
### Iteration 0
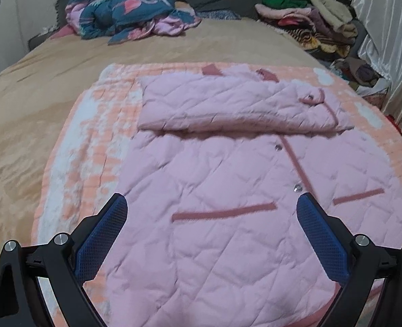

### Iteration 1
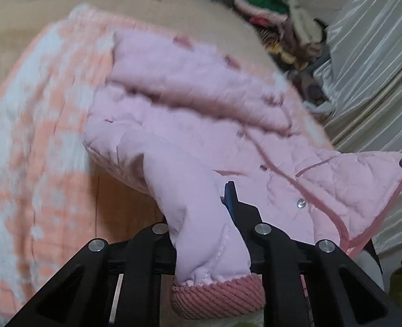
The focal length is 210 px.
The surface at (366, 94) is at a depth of 127 centimeters.
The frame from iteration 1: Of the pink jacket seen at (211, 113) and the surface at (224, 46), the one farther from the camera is the surface at (224, 46).
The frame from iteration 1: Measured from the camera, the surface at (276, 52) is 163 centimeters away.
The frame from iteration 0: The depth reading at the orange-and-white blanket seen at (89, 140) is 40 centimeters.
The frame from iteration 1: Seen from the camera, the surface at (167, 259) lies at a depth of 7 centimeters.
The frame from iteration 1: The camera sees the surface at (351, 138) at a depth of 148 centimeters.
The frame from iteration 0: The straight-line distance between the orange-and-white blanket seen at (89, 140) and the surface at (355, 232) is 53 centimeters.
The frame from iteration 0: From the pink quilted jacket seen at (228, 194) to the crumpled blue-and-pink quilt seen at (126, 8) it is 119 centimeters.
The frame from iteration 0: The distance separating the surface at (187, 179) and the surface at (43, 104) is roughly 57 centimeters.
